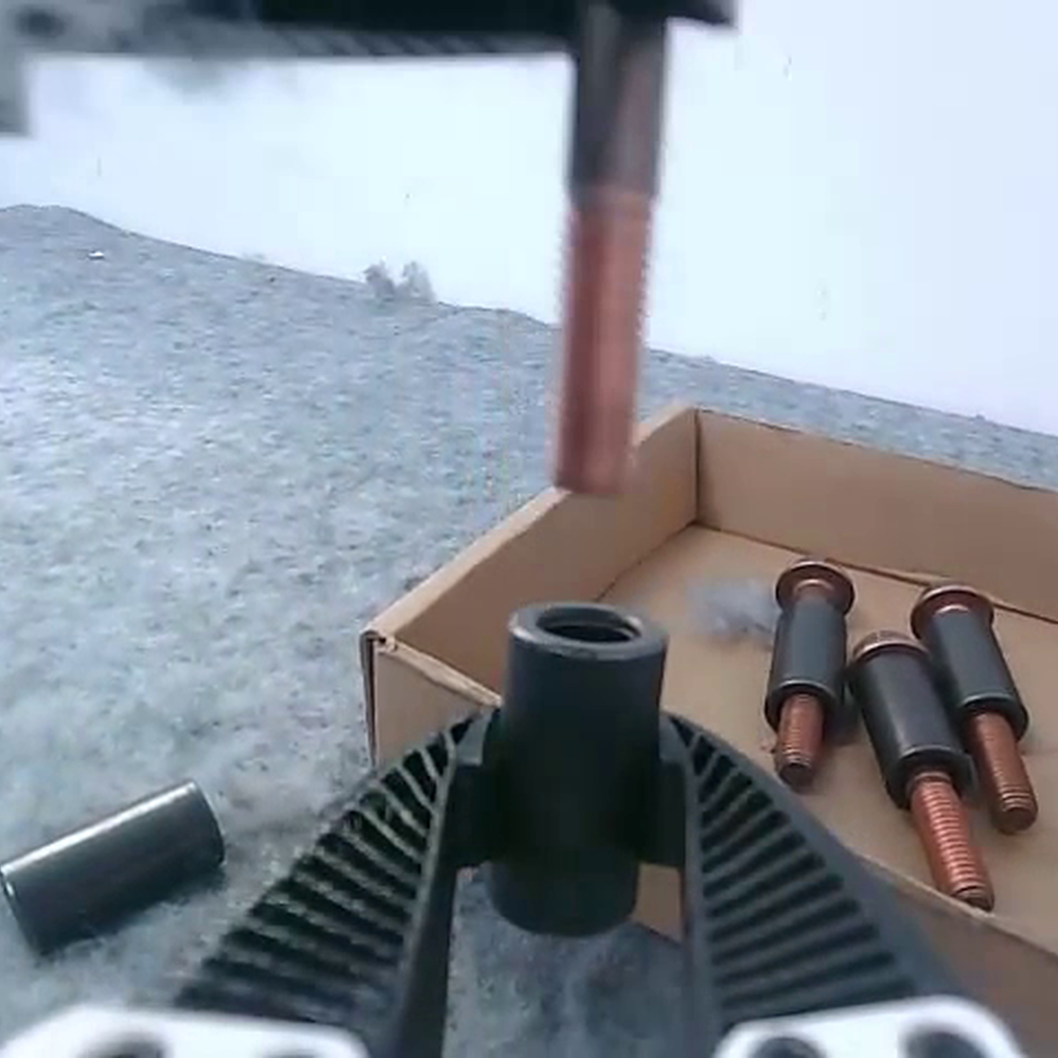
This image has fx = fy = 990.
- How wide is the loose black sleeve, so I know how far to open the claw?
A. 0.2 inches
B. 0.7 inches
C. 0.3 inches
D. 0.1 inches
- B
- nearer the camera? the box or the loose black sleeve
A. the loose black sleeve
B. the box
- A
